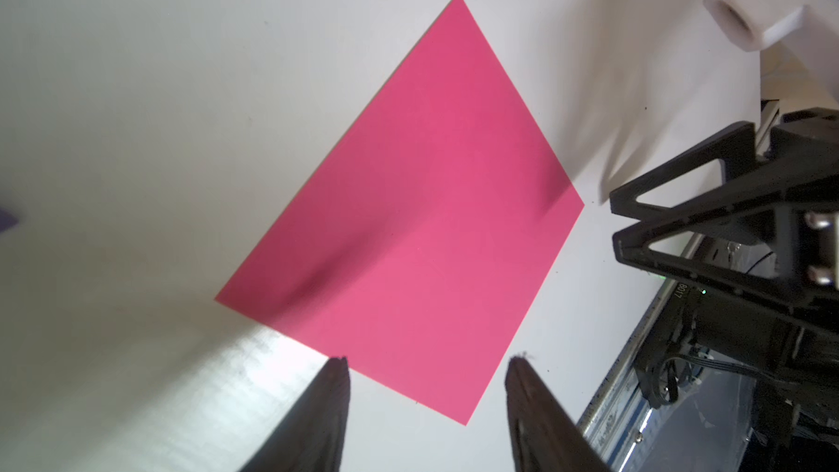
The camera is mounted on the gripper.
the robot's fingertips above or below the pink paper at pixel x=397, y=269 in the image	Below.
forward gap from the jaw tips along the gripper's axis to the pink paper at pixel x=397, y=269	0.05 metres.
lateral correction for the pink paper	Left.
